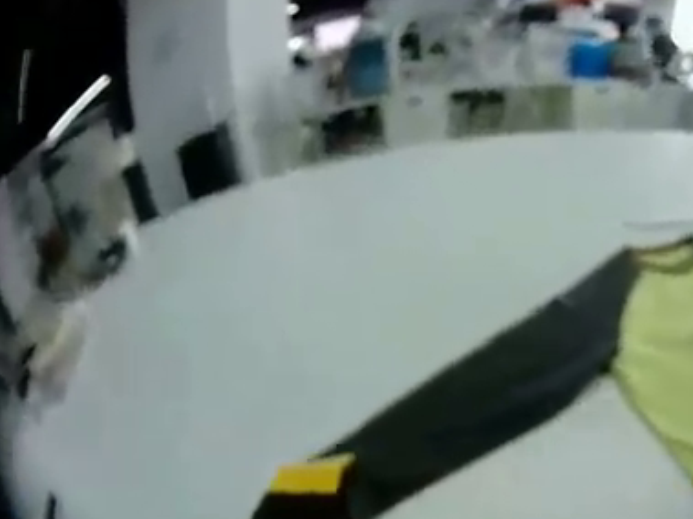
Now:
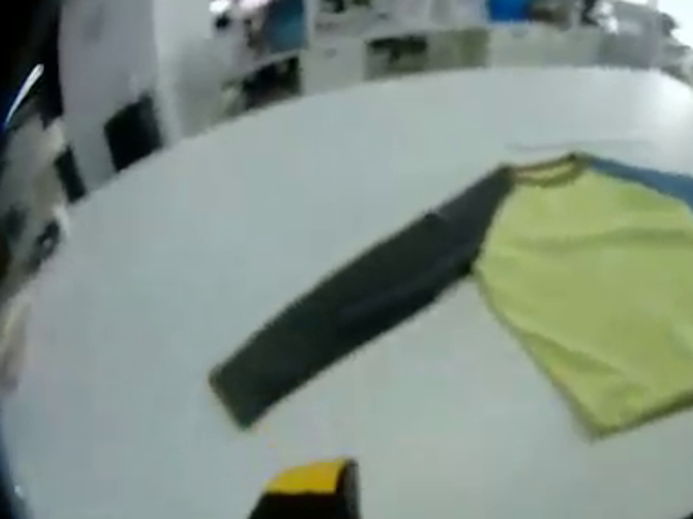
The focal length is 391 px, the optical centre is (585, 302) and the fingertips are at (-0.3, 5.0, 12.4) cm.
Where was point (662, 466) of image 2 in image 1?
out of view
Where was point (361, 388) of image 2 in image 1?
[501, 485]
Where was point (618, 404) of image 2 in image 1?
out of view
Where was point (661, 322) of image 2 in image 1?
out of view
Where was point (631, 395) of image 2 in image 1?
out of view
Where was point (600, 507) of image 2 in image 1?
out of view
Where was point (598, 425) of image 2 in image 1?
out of view
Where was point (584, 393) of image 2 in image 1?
out of view
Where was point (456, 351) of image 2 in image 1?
[601, 457]
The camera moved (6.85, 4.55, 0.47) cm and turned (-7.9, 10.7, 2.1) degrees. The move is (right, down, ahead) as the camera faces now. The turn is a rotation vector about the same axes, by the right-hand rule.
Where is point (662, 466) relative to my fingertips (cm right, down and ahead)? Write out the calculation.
In image 1: out of view, so can't triangulate
Depth by eye ≈ 27.9 cm
Right of the camera ≈ 6.0 cm
Down from the camera ≈ 12.8 cm
From the fingertips = (right, down, depth) − fingertips = (6.0, 12.8, 27.9) − (-0.3, 5.0, 12.4) = (6.3, 7.8, 15.5) cm
Is that point where the fingertips would close? no
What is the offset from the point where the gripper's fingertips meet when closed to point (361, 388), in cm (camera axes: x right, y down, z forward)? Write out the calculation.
In image 1: (501, 485)
Lens distortion: too large to triangulate
Depth by eye ≈ 27.8 cm
Right of the camera ≈ -18.5 cm
Down from the camera ≈ 7.1 cm
From the fingertips = (right, down, depth) − fingertips = (-18.5, 7.1, 27.8) − (-0.3, 5.0, 12.4) = (-18.2, 2.1, 15.4) cm
Is that point where the fingertips would close? no
